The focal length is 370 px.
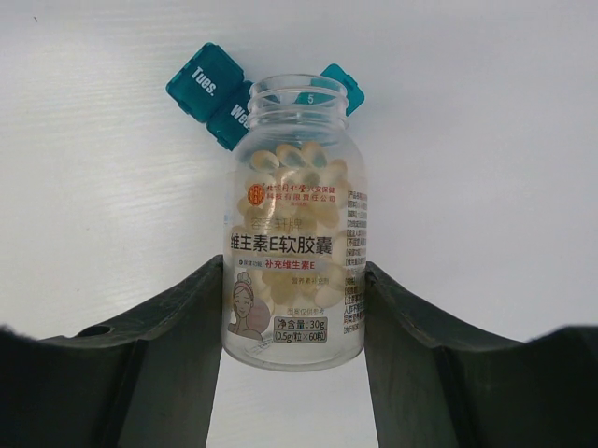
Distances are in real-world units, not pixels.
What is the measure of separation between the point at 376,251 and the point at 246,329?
17.4 centimetres

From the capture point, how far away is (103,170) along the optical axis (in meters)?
0.224

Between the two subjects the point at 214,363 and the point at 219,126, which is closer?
the point at 214,363

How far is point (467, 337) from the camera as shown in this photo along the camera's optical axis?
0.235 ft

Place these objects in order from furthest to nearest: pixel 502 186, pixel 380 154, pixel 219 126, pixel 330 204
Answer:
pixel 502 186 > pixel 380 154 > pixel 219 126 > pixel 330 204

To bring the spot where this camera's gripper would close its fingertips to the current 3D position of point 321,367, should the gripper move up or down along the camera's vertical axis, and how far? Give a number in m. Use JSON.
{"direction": "down", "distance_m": 0.025}

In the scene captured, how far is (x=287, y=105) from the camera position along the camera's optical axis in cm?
11.7

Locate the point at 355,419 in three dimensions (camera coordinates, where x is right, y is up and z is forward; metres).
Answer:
(0.043, -0.154, 0.286)

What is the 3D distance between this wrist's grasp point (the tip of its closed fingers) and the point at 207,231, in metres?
0.110

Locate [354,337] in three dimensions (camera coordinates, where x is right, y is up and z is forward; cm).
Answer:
(1.7, -3.6, 11.7)

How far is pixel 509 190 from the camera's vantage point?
0.923ft

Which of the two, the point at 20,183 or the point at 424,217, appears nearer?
the point at 20,183

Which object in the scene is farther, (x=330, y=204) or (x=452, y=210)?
(x=452, y=210)

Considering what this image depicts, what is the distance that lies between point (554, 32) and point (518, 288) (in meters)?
0.198

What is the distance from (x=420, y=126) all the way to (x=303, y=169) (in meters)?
0.180

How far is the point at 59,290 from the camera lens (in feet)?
0.753

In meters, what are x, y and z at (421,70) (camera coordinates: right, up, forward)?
(0.084, 0.107, 0.253)

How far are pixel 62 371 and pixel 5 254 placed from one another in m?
0.226

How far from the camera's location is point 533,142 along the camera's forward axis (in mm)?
279

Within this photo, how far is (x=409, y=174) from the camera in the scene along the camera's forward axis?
263mm

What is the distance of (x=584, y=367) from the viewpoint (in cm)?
3.3

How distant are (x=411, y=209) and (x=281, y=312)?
0.187 m

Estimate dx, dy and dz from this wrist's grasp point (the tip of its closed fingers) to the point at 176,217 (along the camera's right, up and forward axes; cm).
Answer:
(-7.8, 2.2, 8.7)

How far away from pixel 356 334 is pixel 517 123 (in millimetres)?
241

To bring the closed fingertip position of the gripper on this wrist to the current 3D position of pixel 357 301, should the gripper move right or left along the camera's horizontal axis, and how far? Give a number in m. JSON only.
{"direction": "right", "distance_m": 0.021}

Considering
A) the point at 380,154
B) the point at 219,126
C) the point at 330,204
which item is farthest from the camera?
the point at 380,154

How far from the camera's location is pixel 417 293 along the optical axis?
0.280 m
